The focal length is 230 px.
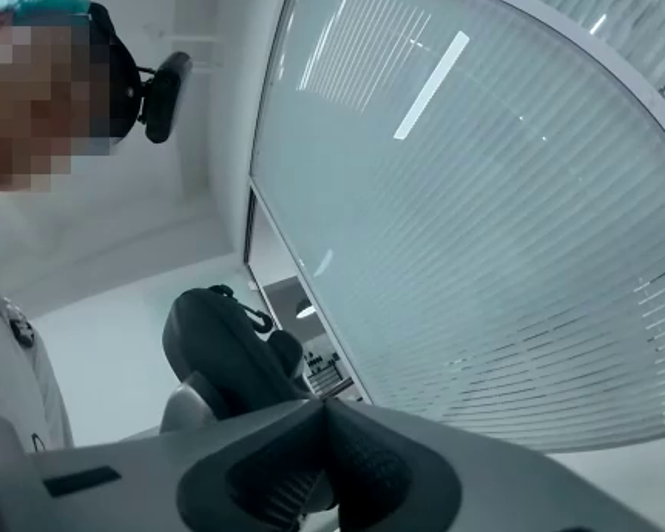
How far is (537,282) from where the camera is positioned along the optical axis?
34.1cm

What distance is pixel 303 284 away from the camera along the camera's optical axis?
1.052 meters

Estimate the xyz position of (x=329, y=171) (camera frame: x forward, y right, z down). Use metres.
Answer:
(0.727, -0.008, -0.303)

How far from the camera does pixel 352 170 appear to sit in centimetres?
64.7

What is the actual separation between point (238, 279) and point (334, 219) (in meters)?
1.377

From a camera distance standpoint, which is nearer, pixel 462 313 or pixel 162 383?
pixel 462 313

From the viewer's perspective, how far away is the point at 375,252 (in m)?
0.663

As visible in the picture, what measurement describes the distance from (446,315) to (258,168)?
1.113 metres

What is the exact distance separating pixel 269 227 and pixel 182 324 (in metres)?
1.662

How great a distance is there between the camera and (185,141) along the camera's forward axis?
70.78 inches

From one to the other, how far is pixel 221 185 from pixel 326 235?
1468 mm

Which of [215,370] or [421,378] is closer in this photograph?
[215,370]

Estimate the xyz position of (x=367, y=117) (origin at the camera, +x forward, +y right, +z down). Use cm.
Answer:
(54.7, 9.3, -38.0)

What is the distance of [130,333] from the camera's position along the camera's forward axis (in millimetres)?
1359

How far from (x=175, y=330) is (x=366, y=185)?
1.964ft

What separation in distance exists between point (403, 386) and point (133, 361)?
5.925 ft

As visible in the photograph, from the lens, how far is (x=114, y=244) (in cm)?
181.6

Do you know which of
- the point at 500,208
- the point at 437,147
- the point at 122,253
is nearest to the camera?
the point at 500,208

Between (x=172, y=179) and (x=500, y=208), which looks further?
(x=172, y=179)

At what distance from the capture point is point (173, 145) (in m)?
1.662

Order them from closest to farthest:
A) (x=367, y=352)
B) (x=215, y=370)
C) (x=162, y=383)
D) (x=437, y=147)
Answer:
(x=215, y=370) < (x=437, y=147) < (x=367, y=352) < (x=162, y=383)

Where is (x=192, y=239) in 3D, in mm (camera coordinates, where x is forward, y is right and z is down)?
(2091, -1389, -280)

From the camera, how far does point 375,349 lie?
77.0 cm
